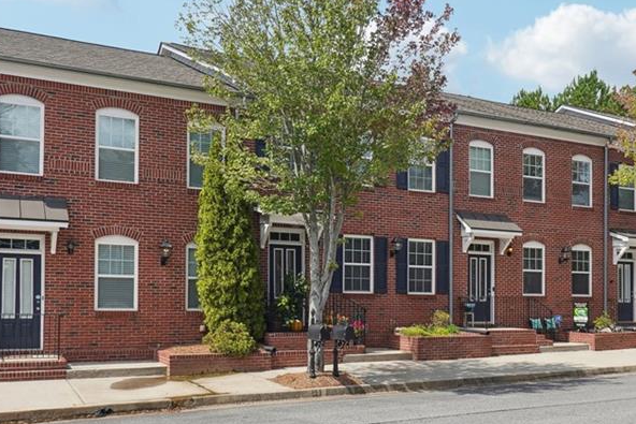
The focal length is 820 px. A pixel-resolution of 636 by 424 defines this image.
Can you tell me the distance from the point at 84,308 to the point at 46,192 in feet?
8.23

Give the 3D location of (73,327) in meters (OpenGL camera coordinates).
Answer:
(-4.99, -2.37, -17.12)

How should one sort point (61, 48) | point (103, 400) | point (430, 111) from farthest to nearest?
point (61, 48) → point (430, 111) → point (103, 400)

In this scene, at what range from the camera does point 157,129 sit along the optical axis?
18.2 metres

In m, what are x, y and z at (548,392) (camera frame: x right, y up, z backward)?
(4.19, -3.28, -14.72)

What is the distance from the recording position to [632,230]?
82.8 feet

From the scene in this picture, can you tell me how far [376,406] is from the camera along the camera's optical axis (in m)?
13.1

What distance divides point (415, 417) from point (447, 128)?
675 cm

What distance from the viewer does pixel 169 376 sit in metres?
15.8

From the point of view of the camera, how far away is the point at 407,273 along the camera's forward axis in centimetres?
2099

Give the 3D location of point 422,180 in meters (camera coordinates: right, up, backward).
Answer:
(2.76, 0.82, -21.43)

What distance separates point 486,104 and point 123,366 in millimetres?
14779

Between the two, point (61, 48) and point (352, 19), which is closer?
point (352, 19)

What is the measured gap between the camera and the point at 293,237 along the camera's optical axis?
64.9 feet

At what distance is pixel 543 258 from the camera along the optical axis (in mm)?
23291

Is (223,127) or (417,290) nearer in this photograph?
(223,127)

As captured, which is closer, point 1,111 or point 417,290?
point 1,111

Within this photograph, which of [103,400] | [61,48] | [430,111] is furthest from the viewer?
[61,48]

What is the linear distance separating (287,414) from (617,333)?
43.4 ft

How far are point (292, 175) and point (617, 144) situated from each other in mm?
12597

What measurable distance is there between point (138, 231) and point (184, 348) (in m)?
2.75

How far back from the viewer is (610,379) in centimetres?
1695

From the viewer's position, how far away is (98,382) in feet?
49.3
